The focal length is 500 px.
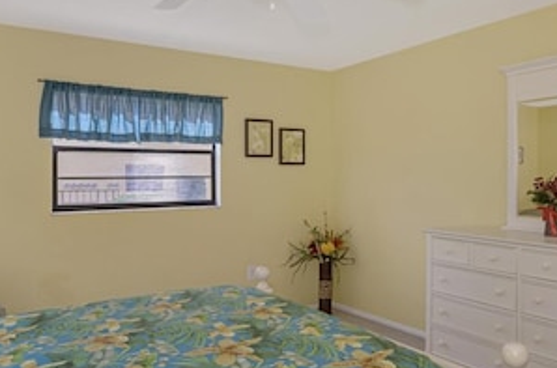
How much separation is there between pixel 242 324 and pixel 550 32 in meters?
2.69

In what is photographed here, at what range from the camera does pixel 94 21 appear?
3.64m

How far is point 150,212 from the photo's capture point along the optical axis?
4.30m

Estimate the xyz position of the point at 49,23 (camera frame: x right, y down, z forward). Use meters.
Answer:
(-1.62, -1.15, 3.71)

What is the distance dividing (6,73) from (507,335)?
3800 mm

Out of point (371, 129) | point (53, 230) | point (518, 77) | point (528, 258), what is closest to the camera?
point (528, 258)

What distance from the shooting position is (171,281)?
4369 millimetres

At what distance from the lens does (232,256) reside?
4.64 metres

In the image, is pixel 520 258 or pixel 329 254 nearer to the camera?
pixel 520 258

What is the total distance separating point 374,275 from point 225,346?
2.99 meters

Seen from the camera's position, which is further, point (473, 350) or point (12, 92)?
point (12, 92)

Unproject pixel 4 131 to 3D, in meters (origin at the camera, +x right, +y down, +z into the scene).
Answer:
(-1.94, -0.38, 3.76)

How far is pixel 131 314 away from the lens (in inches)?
93.5

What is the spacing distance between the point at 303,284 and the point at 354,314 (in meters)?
0.57

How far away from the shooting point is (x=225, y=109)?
4.59 metres

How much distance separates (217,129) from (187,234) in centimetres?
95

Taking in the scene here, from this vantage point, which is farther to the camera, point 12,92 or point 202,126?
point 202,126

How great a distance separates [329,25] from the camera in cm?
358

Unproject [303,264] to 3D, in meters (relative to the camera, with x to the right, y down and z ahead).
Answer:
(0.27, 0.79, 5.00)

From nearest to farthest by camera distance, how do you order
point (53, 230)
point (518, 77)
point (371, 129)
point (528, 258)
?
point (528, 258) < point (518, 77) < point (53, 230) < point (371, 129)

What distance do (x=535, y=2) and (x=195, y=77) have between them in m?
2.73

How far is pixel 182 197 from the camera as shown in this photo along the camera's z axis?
4553mm

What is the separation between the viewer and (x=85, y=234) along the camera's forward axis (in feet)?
13.3
